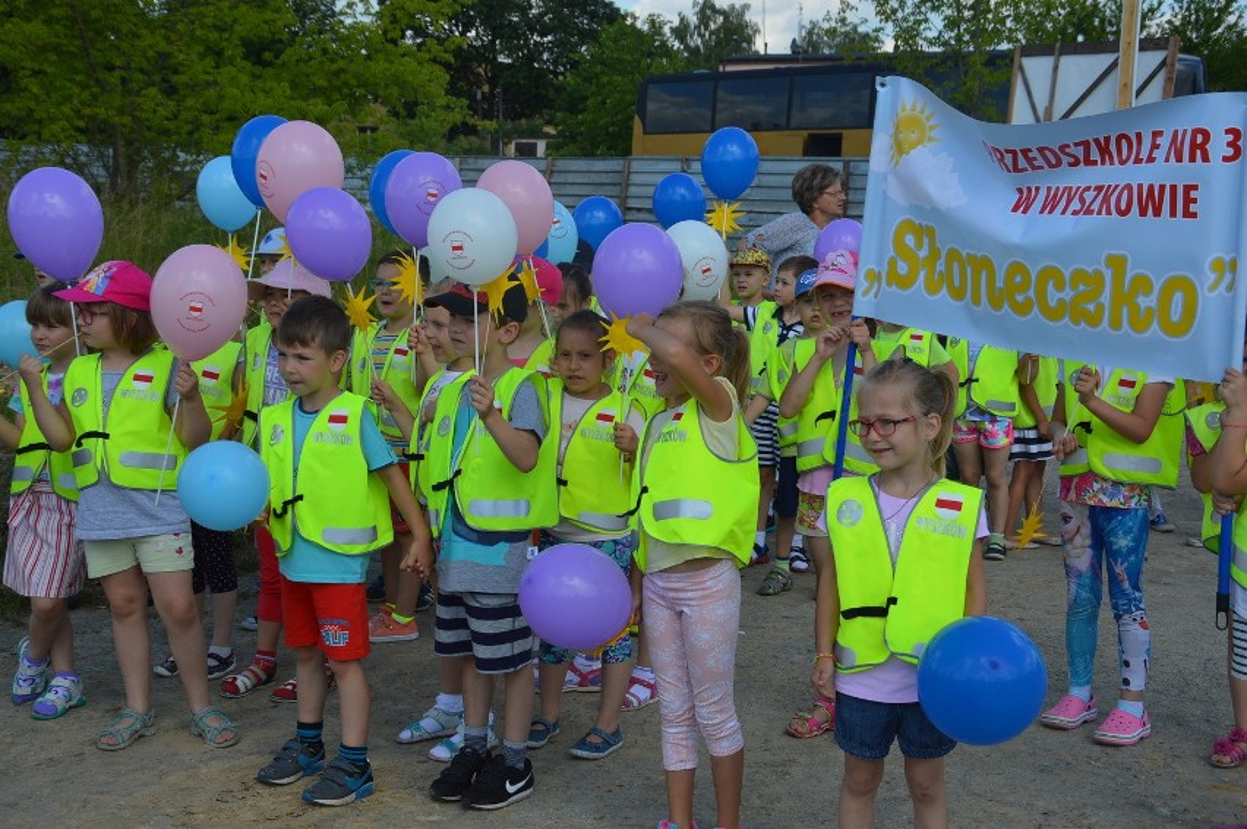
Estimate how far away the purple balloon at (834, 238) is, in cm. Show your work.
Edge pixels: (815, 241), (861, 240)
Physical span ≈ 25.1 cm
Span in the image = √((861 − 815)² + (241 − 240)²) = 46 px
Focal length ≈ 1240 px
Depth = focal length × physical span / span in the image = 1240 × 25.1 / 46 = 676.6 cm
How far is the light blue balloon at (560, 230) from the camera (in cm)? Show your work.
Edge pixels: (570, 210), (552, 263)
Physical span ≈ 32.5 cm
Span in the image = √((570 − 552)² + (263 − 210)²) = 56 px
Depth = focal length × physical span / span in the image = 1240 × 32.5 / 56 = 719.6 cm
